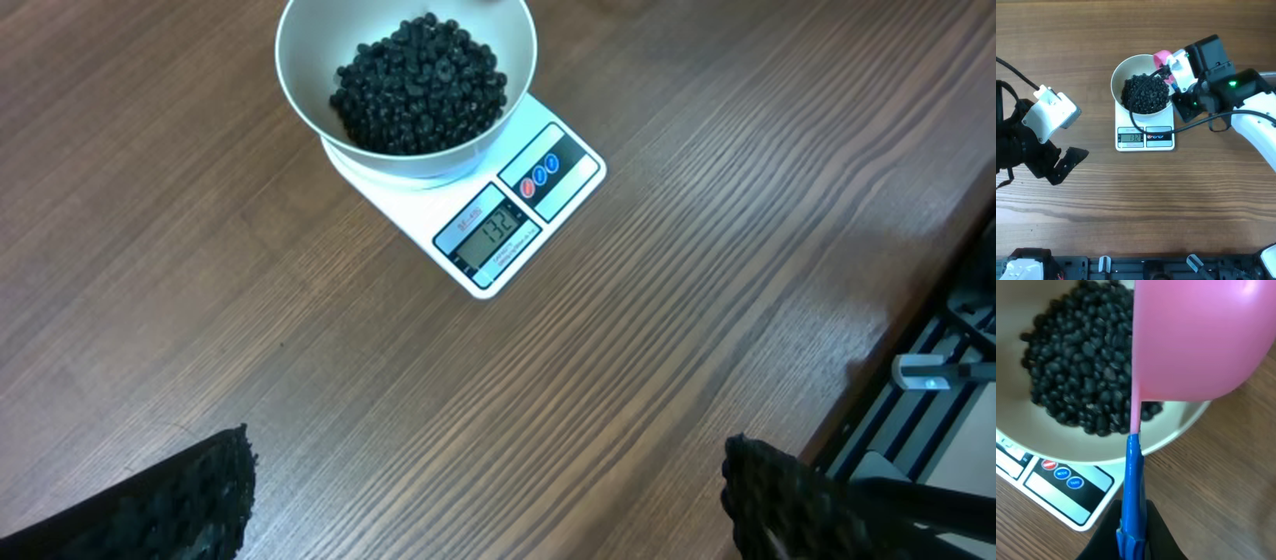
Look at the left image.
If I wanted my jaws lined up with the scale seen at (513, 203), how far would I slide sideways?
1.1 centimeters to the right
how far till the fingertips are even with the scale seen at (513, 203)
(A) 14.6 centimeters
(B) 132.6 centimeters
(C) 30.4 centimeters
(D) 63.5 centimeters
C
